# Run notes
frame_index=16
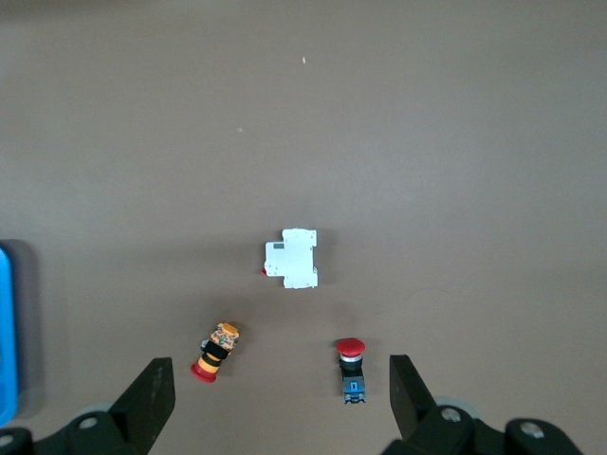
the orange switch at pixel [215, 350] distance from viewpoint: 49.3 centimetres
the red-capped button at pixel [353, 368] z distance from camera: 48.3 centimetres
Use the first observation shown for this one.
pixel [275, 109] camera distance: 50.2 centimetres
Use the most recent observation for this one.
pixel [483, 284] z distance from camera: 50.4 centimetres
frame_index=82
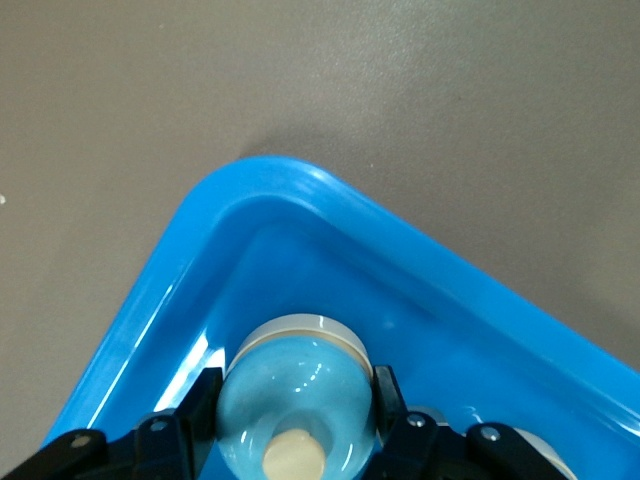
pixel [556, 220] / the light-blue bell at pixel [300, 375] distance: 12.0 centimetres
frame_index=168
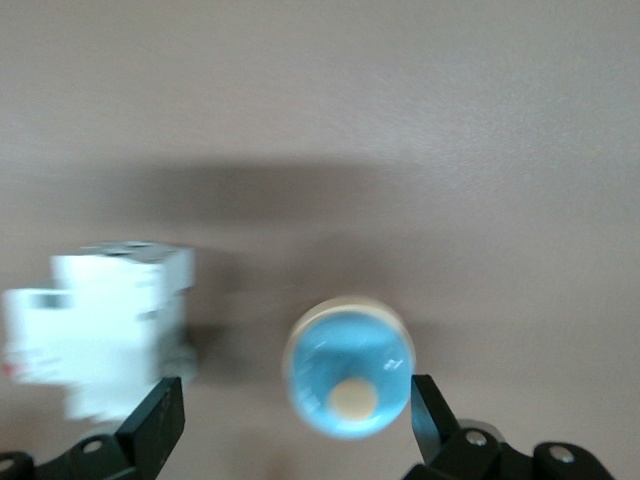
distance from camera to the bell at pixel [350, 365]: 17.0 centimetres
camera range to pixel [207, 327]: 20.5 centimetres
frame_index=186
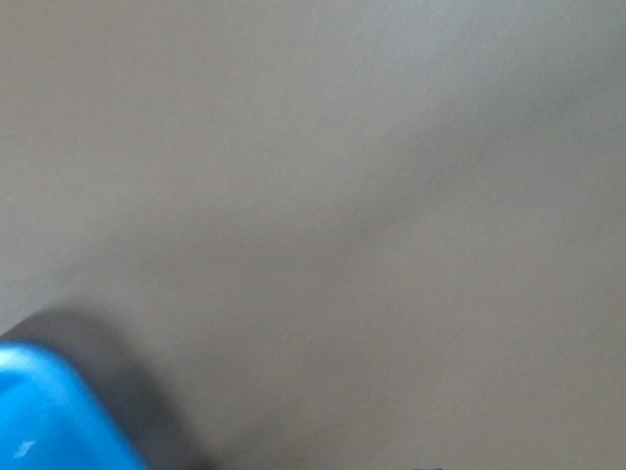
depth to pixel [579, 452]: 31.8 centimetres
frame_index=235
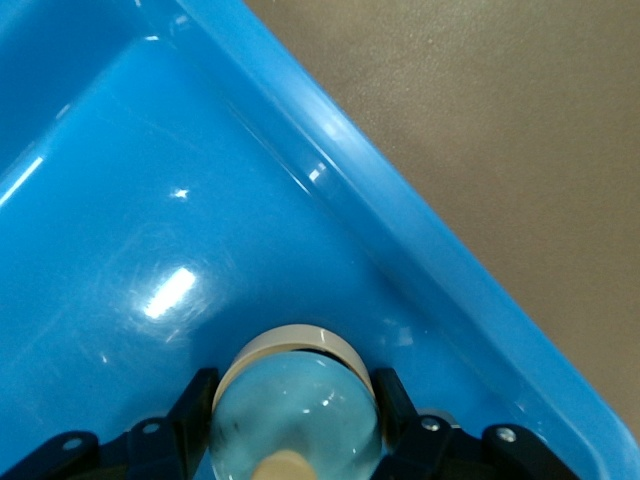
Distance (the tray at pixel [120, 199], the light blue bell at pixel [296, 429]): 10.4 centimetres
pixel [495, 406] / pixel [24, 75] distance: 20.4 centimetres
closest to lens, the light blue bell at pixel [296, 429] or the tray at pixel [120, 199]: The light blue bell
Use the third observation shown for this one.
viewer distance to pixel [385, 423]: 17.3 centimetres
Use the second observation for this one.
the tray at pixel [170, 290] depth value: 12.9 centimetres
